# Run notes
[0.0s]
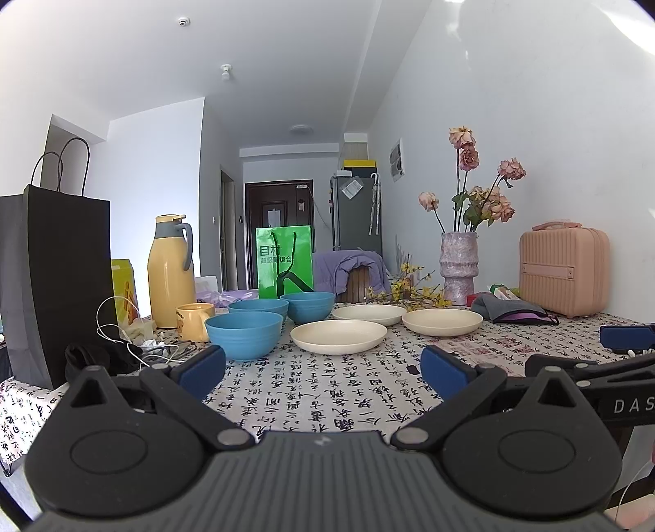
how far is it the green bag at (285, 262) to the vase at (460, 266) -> around 54 centimetres
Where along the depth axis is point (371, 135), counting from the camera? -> around 369 centimetres
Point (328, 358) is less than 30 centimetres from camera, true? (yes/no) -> no
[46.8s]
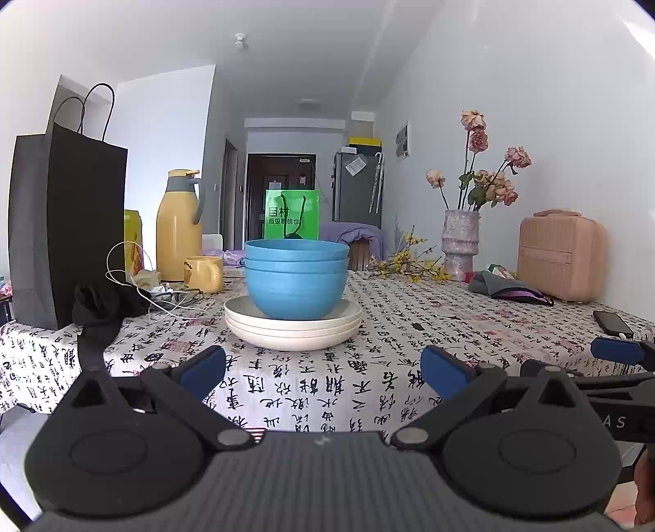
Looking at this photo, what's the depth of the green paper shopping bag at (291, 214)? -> around 92 centimetres
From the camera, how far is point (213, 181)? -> around 328 centimetres
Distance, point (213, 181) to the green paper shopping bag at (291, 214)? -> around 278 centimetres
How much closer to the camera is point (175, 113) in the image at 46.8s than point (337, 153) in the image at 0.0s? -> 216 centimetres
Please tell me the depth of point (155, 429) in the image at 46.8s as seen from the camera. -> around 5 centimetres
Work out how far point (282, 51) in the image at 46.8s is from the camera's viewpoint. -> around 244 centimetres
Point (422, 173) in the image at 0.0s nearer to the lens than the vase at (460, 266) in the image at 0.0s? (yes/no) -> no
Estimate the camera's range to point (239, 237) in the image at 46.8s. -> around 480 centimetres
